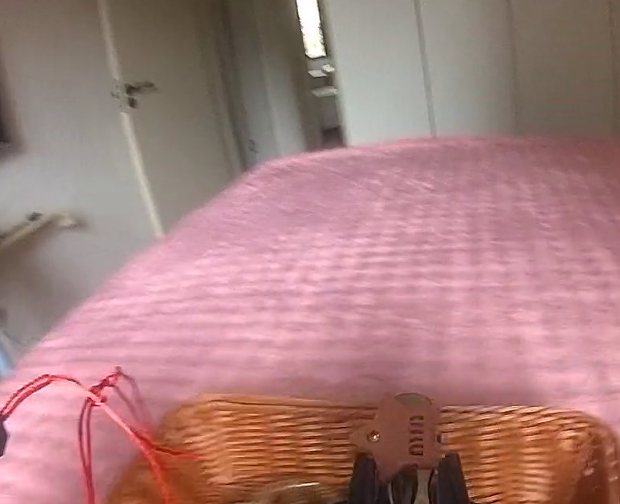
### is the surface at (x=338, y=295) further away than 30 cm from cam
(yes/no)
Yes

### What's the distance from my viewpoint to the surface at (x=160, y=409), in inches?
16.9 in

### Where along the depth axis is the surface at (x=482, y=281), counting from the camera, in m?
0.517 m

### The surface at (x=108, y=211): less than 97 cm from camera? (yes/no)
No

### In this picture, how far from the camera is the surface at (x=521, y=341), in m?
0.399 m

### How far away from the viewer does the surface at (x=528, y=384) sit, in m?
0.346 m

